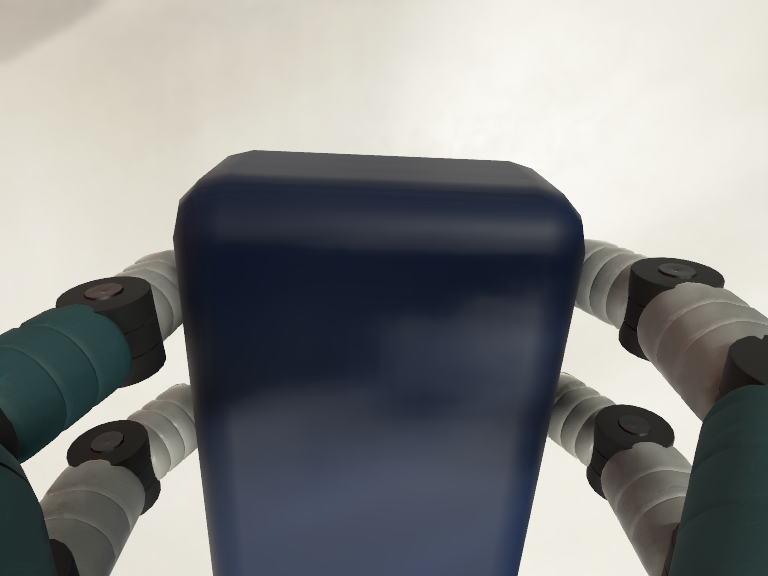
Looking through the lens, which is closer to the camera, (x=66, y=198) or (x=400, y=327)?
(x=400, y=327)

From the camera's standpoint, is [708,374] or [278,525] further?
[278,525]

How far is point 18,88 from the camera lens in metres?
0.481

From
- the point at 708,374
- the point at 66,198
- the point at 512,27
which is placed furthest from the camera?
the point at 66,198

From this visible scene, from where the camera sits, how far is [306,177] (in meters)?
0.108

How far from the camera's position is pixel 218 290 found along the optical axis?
0.346ft

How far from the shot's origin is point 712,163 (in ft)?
1.698

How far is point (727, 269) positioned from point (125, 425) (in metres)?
0.603

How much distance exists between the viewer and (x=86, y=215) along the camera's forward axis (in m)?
0.528

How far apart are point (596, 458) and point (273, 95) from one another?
17.52 inches

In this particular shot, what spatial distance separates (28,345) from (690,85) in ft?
1.822

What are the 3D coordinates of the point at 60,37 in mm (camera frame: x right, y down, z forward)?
(-275, -213, 465)

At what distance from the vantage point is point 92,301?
9.8 centimetres

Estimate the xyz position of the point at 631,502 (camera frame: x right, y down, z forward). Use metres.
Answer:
(0.048, 0.042, 0.106)

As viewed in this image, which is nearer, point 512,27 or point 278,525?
point 278,525

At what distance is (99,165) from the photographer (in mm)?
509

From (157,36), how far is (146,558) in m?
0.629

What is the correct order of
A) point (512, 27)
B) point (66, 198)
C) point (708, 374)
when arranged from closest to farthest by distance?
point (708, 374)
point (512, 27)
point (66, 198)

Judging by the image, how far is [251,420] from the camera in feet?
0.387

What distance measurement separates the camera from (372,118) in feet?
1.627

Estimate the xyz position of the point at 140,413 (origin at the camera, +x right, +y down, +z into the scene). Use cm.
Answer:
(-5.8, 3.0, 12.9)

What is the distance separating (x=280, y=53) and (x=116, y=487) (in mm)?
439

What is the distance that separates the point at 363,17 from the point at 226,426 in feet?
1.413
